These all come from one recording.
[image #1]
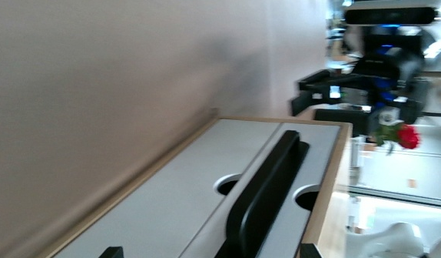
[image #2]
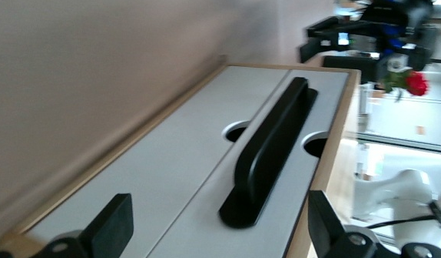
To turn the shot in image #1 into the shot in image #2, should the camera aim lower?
yes
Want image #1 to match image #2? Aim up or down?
down
